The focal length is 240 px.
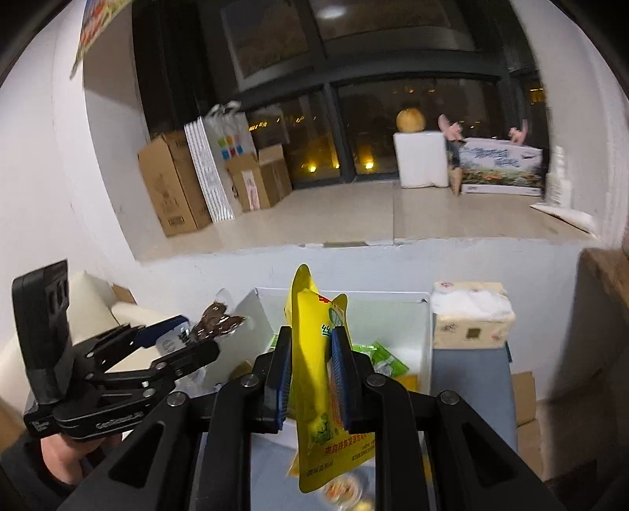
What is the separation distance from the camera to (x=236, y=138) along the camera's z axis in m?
0.838

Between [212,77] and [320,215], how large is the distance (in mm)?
1031

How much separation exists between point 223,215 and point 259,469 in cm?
81.3

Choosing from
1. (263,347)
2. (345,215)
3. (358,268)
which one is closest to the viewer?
(263,347)

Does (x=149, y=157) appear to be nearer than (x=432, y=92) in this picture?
No

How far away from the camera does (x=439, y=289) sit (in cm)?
33.5

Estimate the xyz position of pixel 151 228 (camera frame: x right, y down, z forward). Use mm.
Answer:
(-658, -179, 841)

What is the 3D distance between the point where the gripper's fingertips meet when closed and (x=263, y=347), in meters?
0.332

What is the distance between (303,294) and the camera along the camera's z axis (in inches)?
5.18

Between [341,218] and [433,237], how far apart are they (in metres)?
0.244

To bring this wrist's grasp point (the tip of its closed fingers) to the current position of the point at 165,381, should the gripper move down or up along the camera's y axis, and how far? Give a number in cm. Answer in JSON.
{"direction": "down", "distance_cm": 3.4}

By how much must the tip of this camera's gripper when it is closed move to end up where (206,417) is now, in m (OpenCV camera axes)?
(-0.036, 0.012, -0.064)

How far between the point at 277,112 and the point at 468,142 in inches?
29.39

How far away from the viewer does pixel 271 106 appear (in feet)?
2.766

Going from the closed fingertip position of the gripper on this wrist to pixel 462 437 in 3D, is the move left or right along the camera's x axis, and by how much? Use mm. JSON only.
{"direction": "right", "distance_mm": 43}

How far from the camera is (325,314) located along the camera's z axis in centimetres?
13.0

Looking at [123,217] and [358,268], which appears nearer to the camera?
[358,268]

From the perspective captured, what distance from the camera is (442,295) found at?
31.8 cm

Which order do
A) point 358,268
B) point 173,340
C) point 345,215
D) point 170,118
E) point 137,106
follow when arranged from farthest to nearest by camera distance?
1. point 170,118
2. point 137,106
3. point 345,215
4. point 358,268
5. point 173,340

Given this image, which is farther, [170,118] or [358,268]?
[170,118]

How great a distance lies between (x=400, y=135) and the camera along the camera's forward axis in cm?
61.5

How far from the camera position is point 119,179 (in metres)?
0.667

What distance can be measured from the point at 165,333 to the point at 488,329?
416mm

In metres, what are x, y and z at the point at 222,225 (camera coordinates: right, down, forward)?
(-0.305, -0.162, 0.797)

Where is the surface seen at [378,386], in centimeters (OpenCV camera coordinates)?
(2.4, 4.0, 7.5)

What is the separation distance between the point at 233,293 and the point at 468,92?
108.9 cm

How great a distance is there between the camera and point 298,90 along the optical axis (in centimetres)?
74.4
